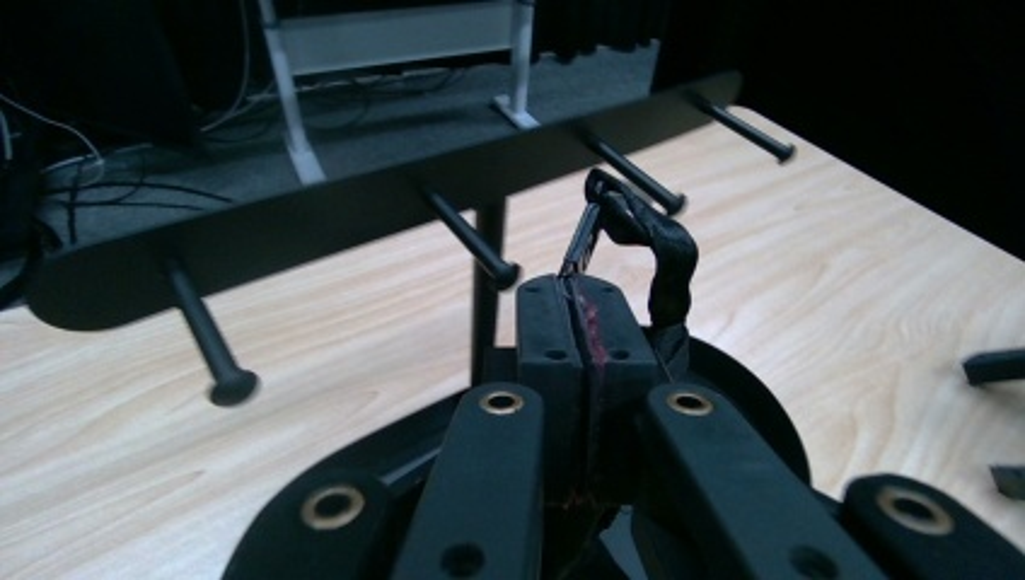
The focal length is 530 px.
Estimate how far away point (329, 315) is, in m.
0.354
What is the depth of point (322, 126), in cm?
166.6
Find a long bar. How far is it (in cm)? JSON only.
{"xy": [363, 201], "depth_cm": 13.7}
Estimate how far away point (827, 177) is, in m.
0.517
